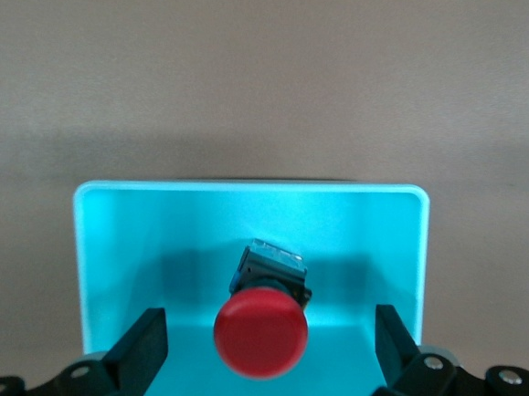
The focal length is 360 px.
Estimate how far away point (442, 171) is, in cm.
21.5
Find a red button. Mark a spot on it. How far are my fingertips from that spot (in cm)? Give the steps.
Where the fingertips would meet: at (273, 314), depth: about 16.4 cm
Red button: at (260, 331), depth: about 13.9 cm
Ahead = object depth - fingertip depth = 13.9 - 16.4 = -2.5 cm
Right of the fingertips: about -0.3 cm
Down from the fingertips: about -0.3 cm
Distance = sqrt(ahead^2 + right^2 + down^2) = sqrt((-2.5)^2 + (-0.3)^2 + (-0.3)^2) = 2.5 cm
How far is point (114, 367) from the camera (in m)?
0.112
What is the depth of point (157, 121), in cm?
20.7
